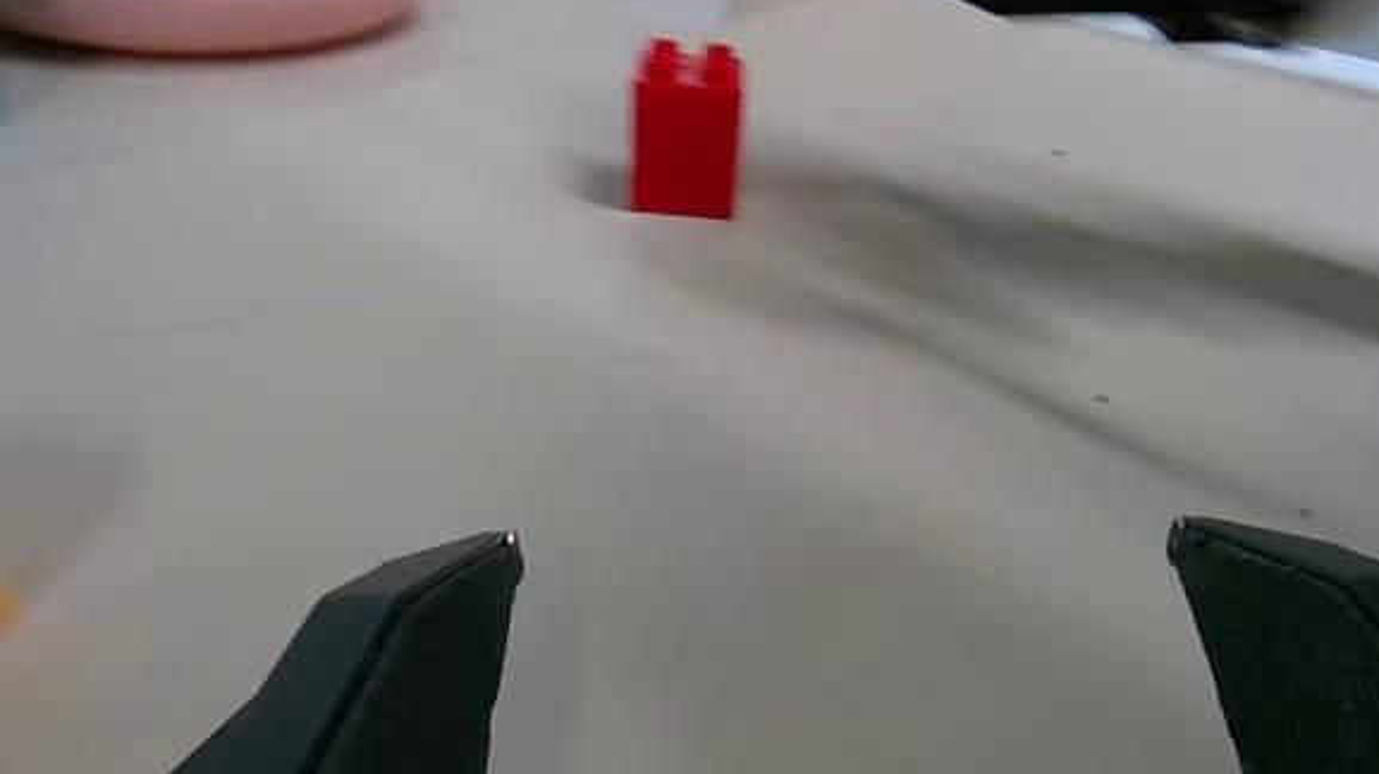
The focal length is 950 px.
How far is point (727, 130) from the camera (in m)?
0.253
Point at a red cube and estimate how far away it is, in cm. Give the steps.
Location: (689, 130)
Edge pixels: (680, 216), (692, 52)
Size in pixels = √((692 - 680)² + (216 - 52)²) = 164 px
Real size ≈ 4.5 cm
Depth = focal length · real size / size in pixels = 950 · 4.5 / 164 = 26.1 cm
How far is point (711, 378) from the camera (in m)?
0.218
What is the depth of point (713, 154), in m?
0.258
